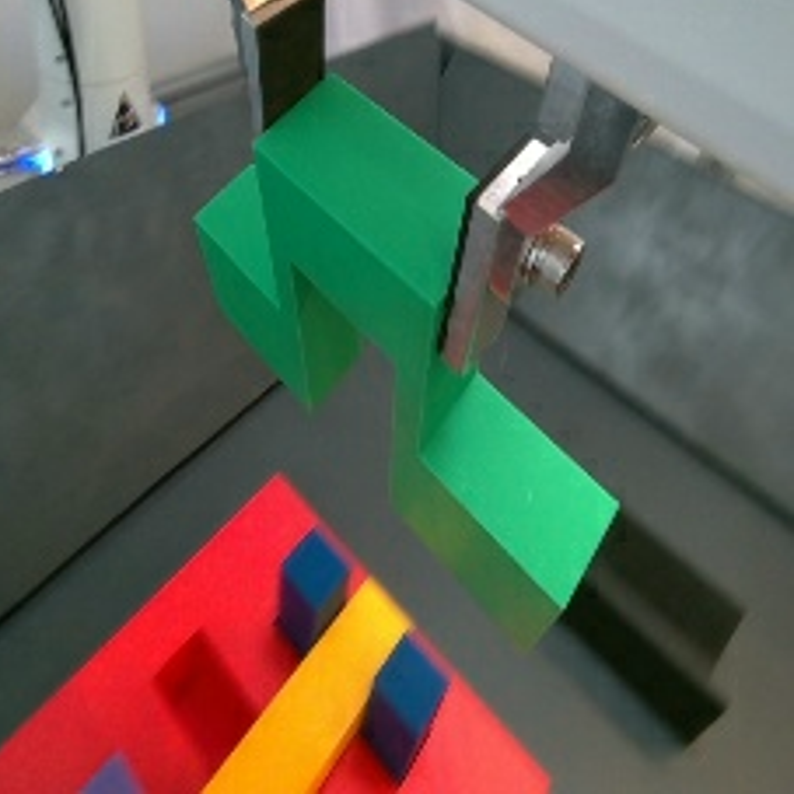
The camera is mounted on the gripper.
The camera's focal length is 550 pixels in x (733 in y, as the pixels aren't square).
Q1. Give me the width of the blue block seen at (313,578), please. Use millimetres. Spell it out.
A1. Fifty millimetres

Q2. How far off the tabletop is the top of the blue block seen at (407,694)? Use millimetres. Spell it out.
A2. One hundred eight millimetres

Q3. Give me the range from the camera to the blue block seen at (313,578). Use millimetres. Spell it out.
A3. Three hundred seven millimetres

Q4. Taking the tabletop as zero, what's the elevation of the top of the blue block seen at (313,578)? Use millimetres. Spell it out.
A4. One hundred nine millimetres

